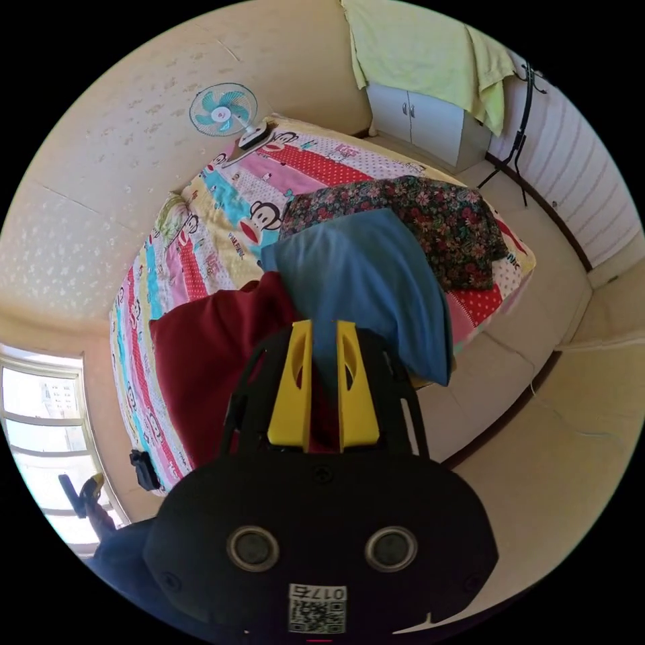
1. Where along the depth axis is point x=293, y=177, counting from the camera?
~43.7 cm
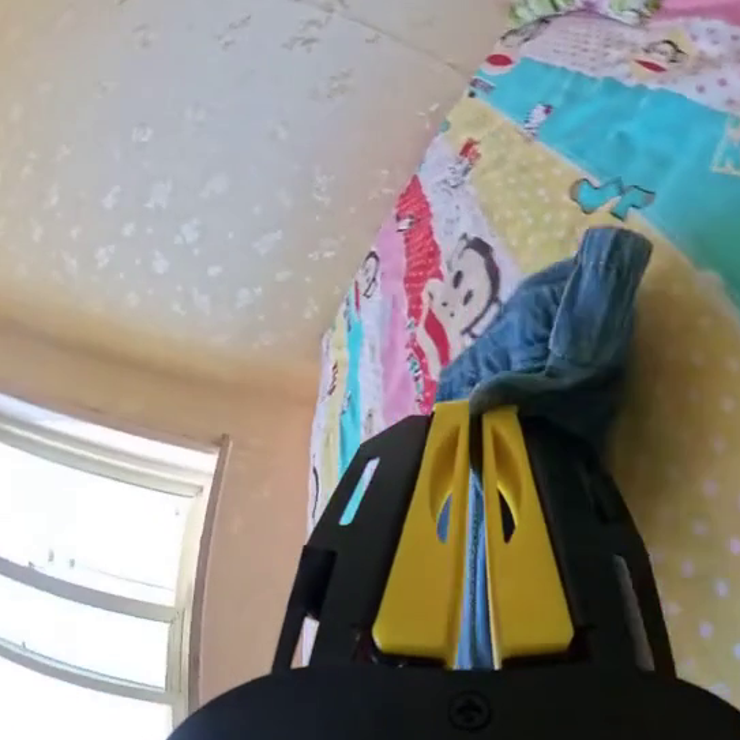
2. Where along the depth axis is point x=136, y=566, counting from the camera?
~124.8 cm
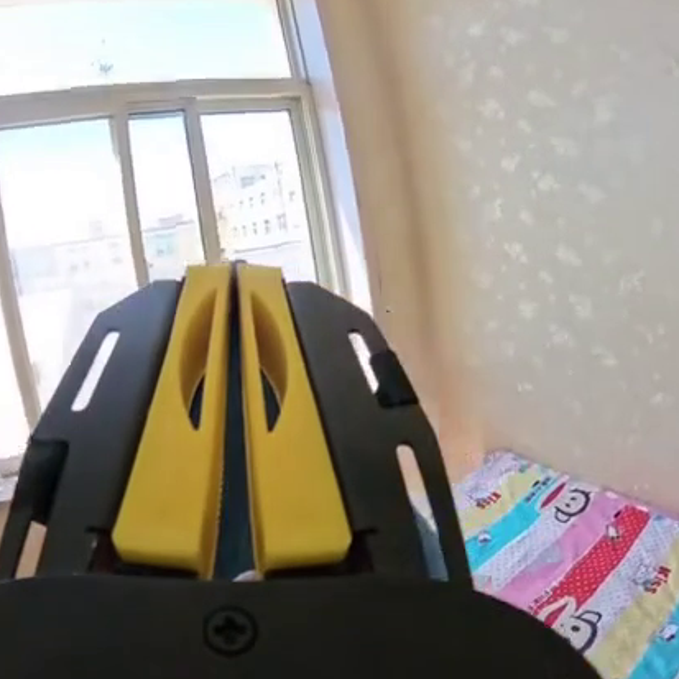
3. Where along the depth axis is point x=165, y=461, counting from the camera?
~6.9 cm
